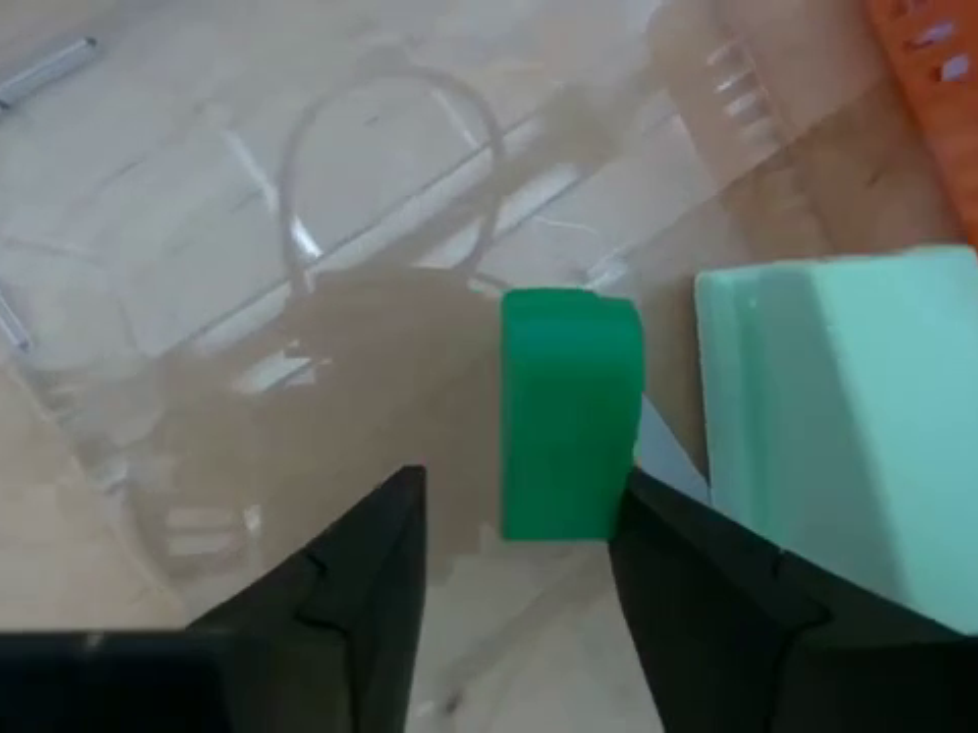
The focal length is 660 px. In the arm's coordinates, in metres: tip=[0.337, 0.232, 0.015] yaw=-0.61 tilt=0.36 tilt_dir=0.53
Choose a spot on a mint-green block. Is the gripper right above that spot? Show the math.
Mint-green block: at (875, 438)
Where the gripper would land: (512, 488)
Error right in the picture ≈ 0.044 m
Error up in the picture ≈ 0.010 m
Picture right, in the arm's axes = (cos(yaw), sin(yaw)) = (cos(-0.61), sin(-0.61)) = (0.820, -0.573)
Picture up, in the arm's axes = (-sin(yaw), cos(yaw)) = (0.573, 0.820)
Move = error right × picture right + error up × picture up = 0.044 × (0.820, -0.573) + 0.010 × (0.573, 0.820) = (0.042, -0.017) m
Goal = tip + move = (0.337, 0.232) + (0.042, -0.017) = (0.379, 0.215) m
Distance to move = √(0.042² + (-0.017)²) = 0.045 m
Lined up (within 0.02 m)? 0.045 ≥ 0.02, so no
